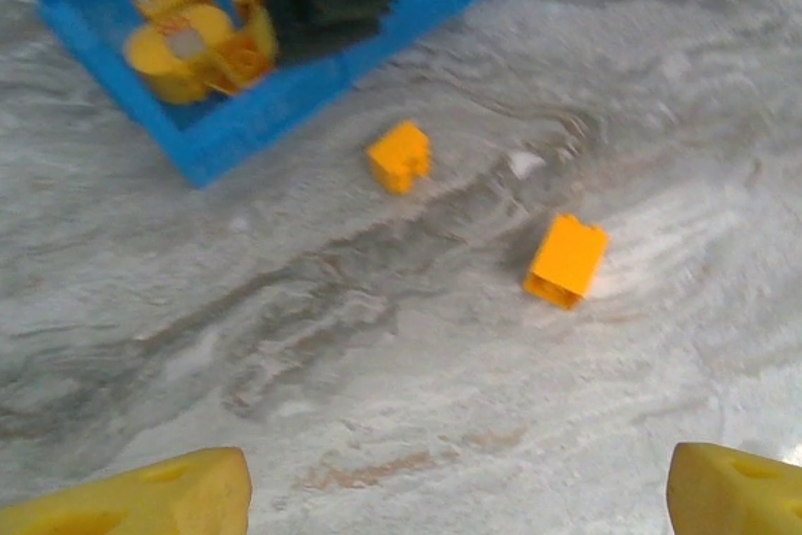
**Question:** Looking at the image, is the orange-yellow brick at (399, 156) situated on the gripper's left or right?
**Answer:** Left

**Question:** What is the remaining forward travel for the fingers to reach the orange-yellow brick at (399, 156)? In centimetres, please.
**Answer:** Roughly 24.7 centimetres

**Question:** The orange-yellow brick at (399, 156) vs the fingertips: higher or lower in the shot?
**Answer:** Higher

